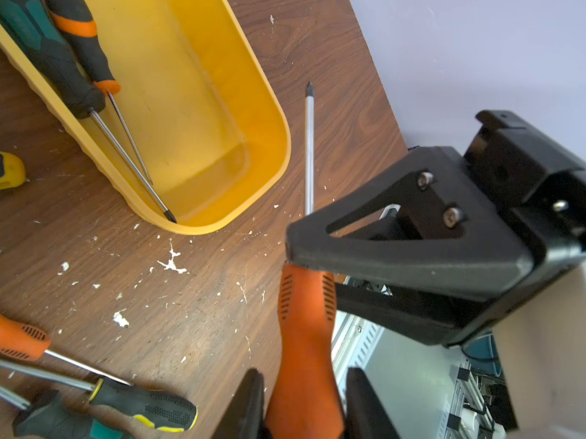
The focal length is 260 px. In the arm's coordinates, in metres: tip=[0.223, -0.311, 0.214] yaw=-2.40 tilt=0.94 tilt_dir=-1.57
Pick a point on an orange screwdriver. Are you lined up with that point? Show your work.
Orange screwdriver: pixel (304, 336)
Spot straight below the gripper: (154, 312)
Gap right in the picture ≈ -0.009 m (as if seen from straight overhead; perspective puts the point's pixel right of the landing spot)
Gap up in the picture ≈ 0.015 m (as if seen from straight overhead; perspective puts the point's pixel below the landing spot)
Picture right, in the arm's axes = (cos(yaw), sin(yaw)) = (cos(-2.40), sin(-2.40)) = (-0.737, -0.675)
Picture up, in the arm's axes = (-sin(yaw), cos(yaw)) = (0.675, -0.737)
Move = gap right * picture right + gap up * picture up = -0.009 * (-0.737, -0.675) + 0.015 * (0.675, -0.737) = (0.017, -0.005) m
Goal = tip + move = (0.223, -0.311) + (0.017, -0.005) = (0.240, -0.316) m
Distance to move = sqrt(0.017^2 + (-0.005)^2) = 0.018 m
Lined up (within 0.02 m)? 0.018 < 0.02, so yes
